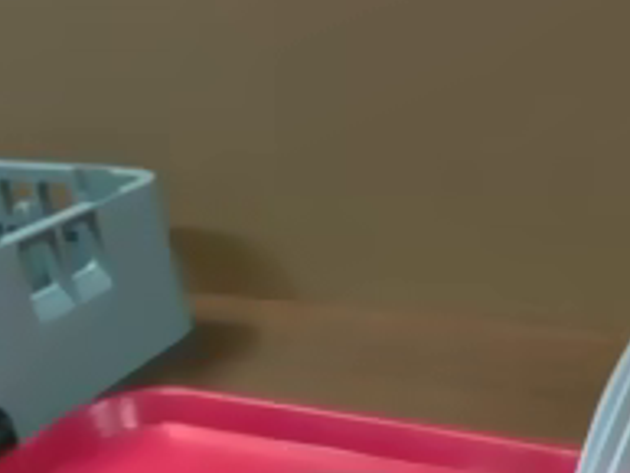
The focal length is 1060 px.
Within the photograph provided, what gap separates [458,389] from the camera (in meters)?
0.566

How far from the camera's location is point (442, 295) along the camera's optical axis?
672 mm

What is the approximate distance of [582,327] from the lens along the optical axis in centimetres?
62.8

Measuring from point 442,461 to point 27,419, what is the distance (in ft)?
0.719

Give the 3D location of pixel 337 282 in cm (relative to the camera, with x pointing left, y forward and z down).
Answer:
(-1.8, 70.3, 3.1)

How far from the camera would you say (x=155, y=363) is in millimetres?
645

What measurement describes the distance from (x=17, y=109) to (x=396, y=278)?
0.956ft

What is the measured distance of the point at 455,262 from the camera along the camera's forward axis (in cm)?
65.9

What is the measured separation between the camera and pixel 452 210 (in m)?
0.650

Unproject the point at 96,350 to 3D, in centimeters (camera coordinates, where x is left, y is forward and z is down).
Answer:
(11.8, 60.7, 6.5)

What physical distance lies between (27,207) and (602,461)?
49.9 centimetres

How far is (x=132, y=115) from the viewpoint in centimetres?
73.5

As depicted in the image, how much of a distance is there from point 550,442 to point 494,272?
17.0 cm

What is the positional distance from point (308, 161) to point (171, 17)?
12.1 cm

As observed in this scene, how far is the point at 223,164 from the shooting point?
71.4 centimetres

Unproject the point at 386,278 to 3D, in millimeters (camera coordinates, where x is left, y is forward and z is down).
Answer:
(-49, 687, 28)

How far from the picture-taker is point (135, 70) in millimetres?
722
